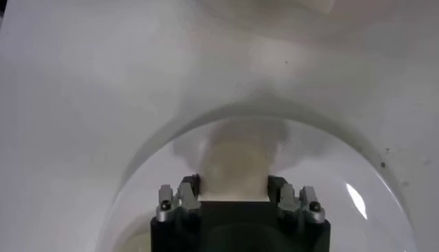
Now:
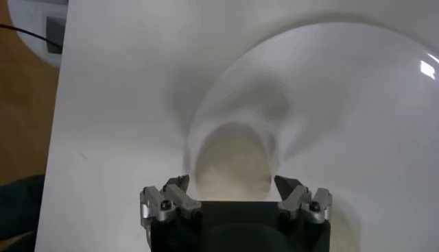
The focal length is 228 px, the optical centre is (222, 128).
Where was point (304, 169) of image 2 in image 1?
out of view
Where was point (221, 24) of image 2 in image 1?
[150, 103]
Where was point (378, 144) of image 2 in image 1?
hidden
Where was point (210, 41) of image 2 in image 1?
[138, 119]
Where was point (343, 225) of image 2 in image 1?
out of view
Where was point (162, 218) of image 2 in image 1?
on the gripper
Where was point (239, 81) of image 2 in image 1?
[160, 169]
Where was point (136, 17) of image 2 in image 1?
[63, 90]
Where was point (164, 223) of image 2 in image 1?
on the gripper
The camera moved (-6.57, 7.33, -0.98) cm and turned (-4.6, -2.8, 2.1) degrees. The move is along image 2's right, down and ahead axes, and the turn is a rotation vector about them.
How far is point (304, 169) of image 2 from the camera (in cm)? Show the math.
Same point in image 1: out of view, so can't triangulate
Depth by eye ≈ 25.6 cm
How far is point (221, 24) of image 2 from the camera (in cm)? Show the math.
Same point in image 1: (150, 103)
Lens distortion: small
Without the rotation = (150, 103) rotated by (4.6, 2.8, -2.1) degrees = (160, 87)
Shift in y = 87 - 24 = 63 px
Pixels from centre = 87 - 128 = -41 px
Depth = (focal length · move down - pixels from centre · move ahead) / shift = (228 · 7.33 - (-41) · (-0.98)) / 63 = (1671.24 - 40.18) / 63 = 1631.06 / 63 = 25.9 cm
